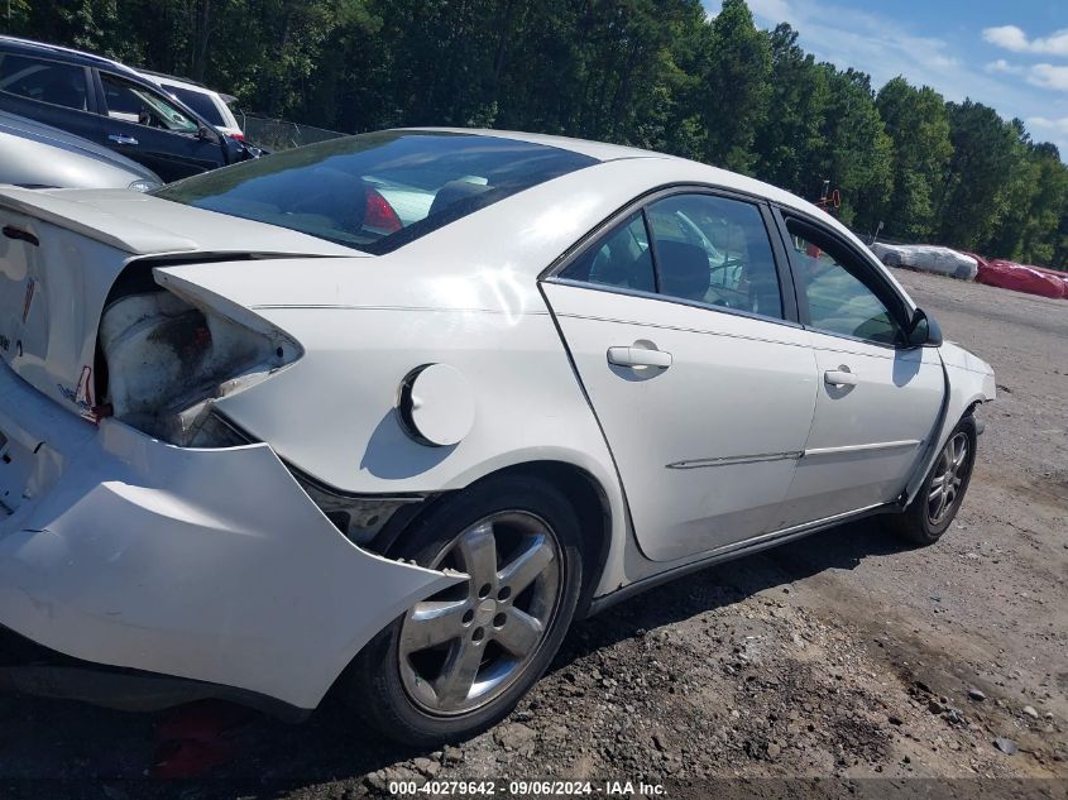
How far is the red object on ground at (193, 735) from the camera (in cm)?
235.5
